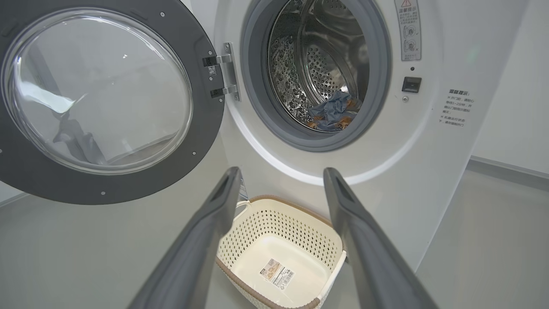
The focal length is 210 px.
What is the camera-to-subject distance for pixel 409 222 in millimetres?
375

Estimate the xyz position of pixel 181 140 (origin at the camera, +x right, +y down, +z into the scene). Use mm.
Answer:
(-189, -25, 434)

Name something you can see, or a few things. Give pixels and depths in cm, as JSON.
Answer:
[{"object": "blue printed clothes", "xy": [333, 113], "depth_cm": 56.4}, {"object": "cream basket", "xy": [317, 240], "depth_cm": 53.5}, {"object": "white washing machine", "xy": [412, 172], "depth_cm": 33.2}]

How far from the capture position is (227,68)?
1.606ft

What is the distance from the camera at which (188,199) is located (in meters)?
0.796

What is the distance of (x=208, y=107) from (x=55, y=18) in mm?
276

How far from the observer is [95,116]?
341 millimetres

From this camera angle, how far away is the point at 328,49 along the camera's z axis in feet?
2.209

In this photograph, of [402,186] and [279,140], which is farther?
[279,140]

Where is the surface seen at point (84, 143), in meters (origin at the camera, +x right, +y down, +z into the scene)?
(-0.318, -0.016, 0.346)

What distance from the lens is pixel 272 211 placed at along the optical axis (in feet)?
1.973

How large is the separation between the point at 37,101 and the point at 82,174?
0.134 meters

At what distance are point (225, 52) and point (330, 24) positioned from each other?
0.350 metres

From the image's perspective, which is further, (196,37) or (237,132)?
(237,132)

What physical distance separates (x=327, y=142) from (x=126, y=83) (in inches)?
14.97

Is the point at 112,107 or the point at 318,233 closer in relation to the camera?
the point at 112,107

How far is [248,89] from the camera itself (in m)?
0.496

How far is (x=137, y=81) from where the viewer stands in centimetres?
36.1
